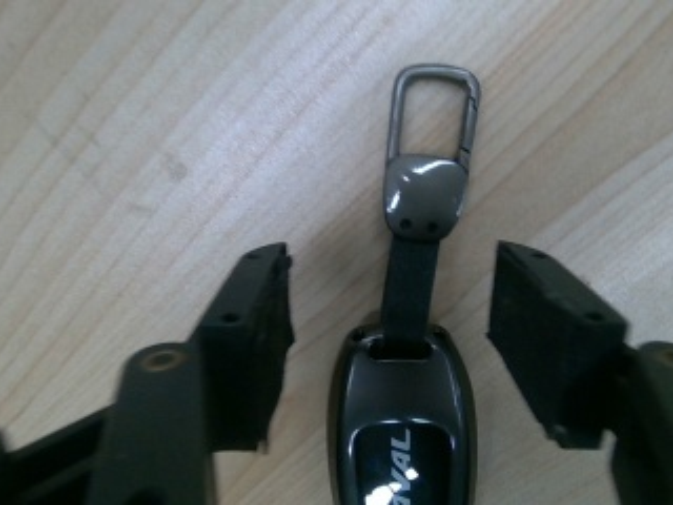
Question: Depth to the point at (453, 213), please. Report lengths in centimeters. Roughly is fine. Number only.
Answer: 11

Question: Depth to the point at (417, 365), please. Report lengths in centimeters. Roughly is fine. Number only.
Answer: 12

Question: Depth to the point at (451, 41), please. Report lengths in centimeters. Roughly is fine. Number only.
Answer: 11

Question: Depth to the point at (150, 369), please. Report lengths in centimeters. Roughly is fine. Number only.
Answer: 7

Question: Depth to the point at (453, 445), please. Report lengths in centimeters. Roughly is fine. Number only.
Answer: 12

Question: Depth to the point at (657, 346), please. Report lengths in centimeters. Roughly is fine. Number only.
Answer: 7

